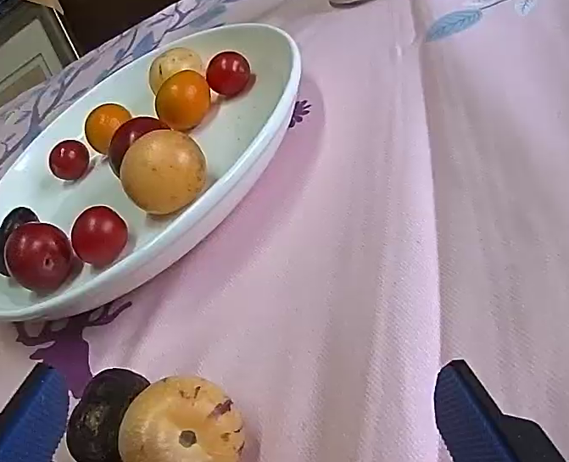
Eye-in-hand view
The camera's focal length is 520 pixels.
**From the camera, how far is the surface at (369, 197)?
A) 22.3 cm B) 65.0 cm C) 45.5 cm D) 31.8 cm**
A) 22.3 cm

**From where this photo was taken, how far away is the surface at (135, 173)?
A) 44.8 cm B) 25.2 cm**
B) 25.2 cm

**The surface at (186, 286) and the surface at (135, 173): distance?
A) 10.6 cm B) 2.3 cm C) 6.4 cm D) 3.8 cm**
C) 6.4 cm

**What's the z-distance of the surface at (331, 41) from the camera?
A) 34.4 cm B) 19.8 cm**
A) 34.4 cm

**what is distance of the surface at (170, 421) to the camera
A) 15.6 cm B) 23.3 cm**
A) 15.6 cm

